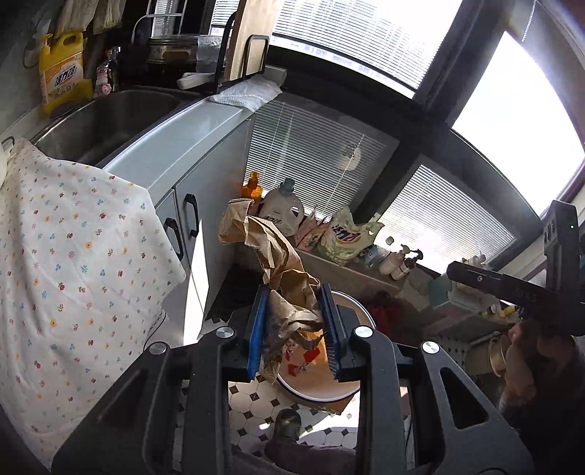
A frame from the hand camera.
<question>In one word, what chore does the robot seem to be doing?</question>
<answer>cleaning</answer>
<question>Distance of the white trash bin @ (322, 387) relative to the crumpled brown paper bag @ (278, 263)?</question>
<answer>46.6 centimeters</answer>
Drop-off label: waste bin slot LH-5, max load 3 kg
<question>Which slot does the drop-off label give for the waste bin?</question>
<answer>LH-5</answer>
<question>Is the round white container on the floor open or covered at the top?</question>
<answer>open</answer>
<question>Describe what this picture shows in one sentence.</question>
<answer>A black gripper holds a crumpled, coppery-brown wrapper above a round white bin on a kitchen floor, with a sink and speckled countertop to the left.</answer>
